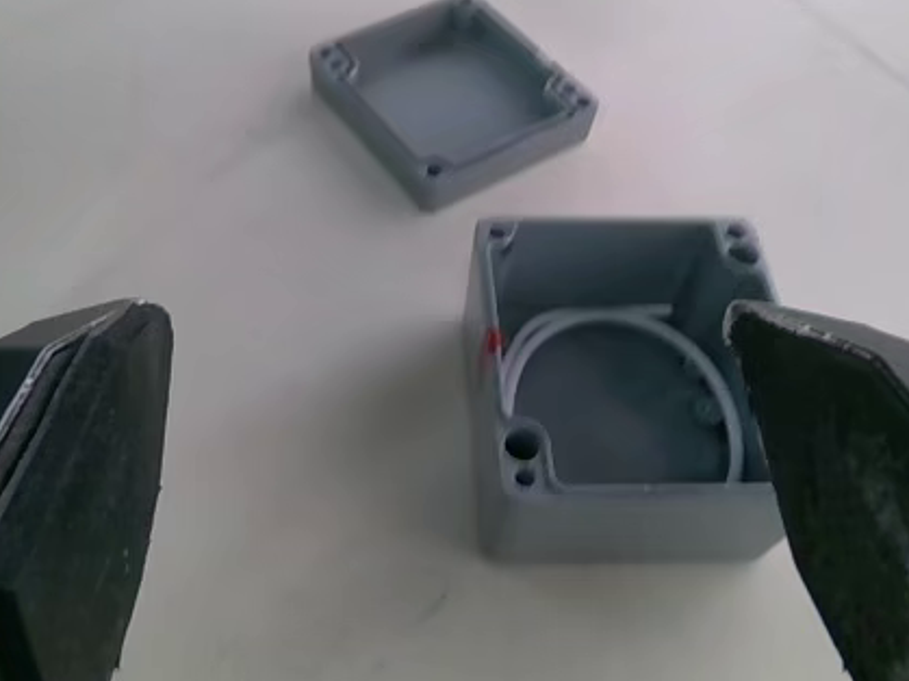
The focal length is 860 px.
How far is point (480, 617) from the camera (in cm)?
19.9
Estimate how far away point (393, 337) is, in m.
0.246
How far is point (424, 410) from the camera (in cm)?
23.2
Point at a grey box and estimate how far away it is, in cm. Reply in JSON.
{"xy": [593, 428], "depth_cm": 22.2}
